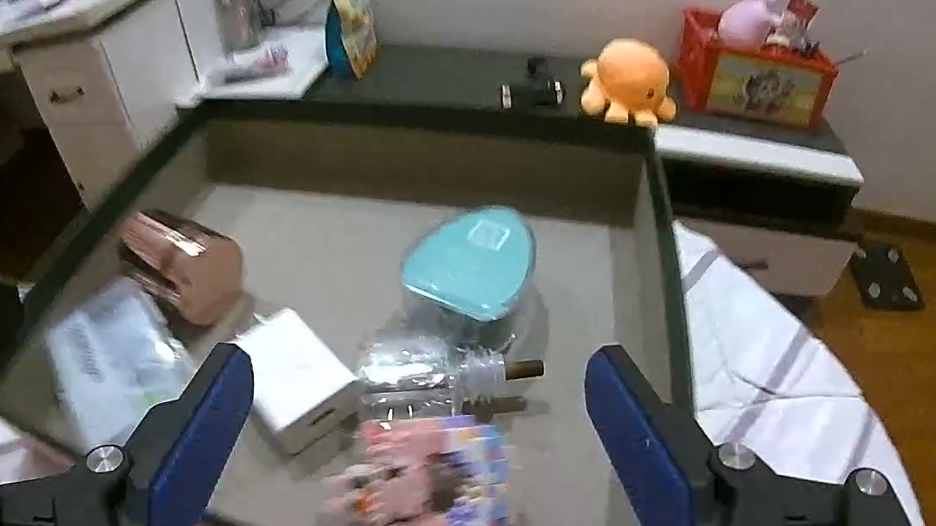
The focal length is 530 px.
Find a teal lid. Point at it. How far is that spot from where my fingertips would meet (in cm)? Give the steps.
Where the fingertips would meet: pixel (419, 362), depth ≈ 12.9 cm
Teal lid: pixel (471, 265), depth ≈ 21.6 cm
Forward = object depth − fingertip depth = 21.6 − 12.9 = 8.7 cm
Right of the fingertips ≈ 2.2 cm
Down from the fingertips ≈ -1.7 cm
Straight-line distance = √(forward² + right² + down²) = √(8.7² + 2.2² + (-1.7)²) = 9.1 cm
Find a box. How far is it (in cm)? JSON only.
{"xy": [761, 84], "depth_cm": 85.6}
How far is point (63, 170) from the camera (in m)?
1.705
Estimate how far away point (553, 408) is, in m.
0.198
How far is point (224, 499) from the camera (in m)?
0.174
